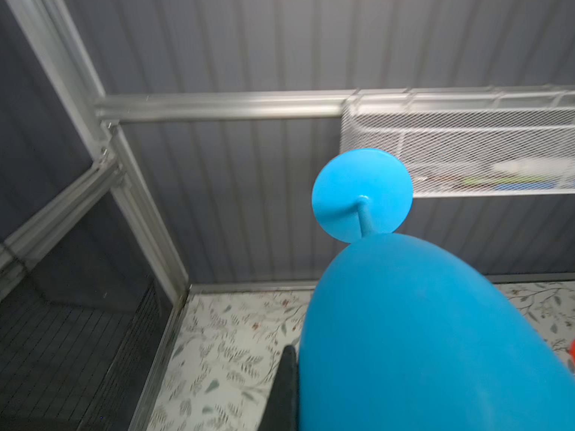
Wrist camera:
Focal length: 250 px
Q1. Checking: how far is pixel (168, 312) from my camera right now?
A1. about 0.698 metres

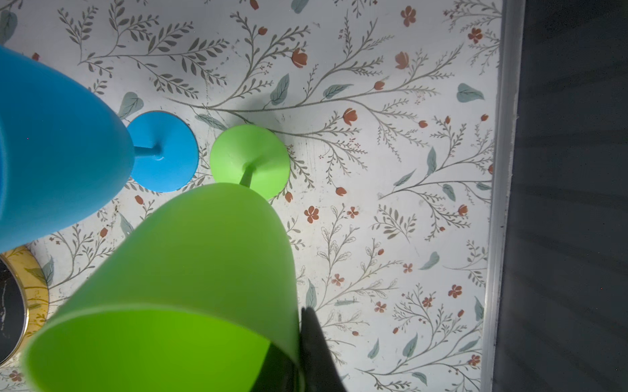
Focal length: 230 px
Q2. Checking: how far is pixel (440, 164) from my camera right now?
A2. about 0.259 metres

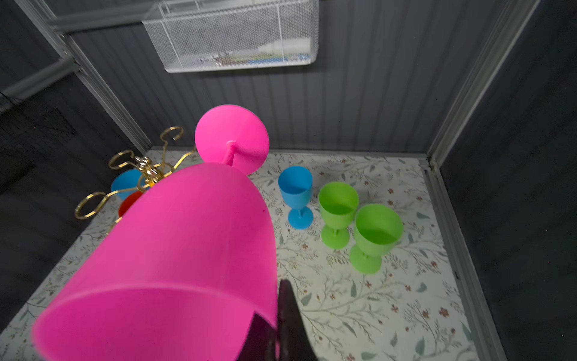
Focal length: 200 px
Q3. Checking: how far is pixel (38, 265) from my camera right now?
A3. about 0.640 metres

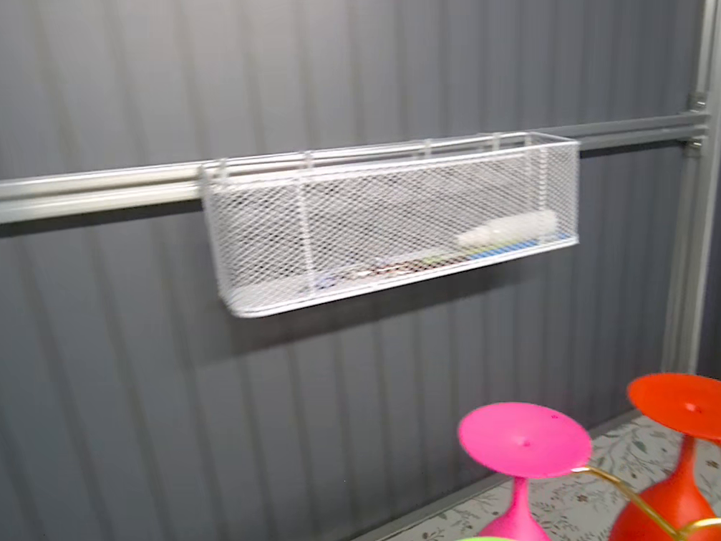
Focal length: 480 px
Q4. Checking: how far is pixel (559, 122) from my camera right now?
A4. about 0.666 metres

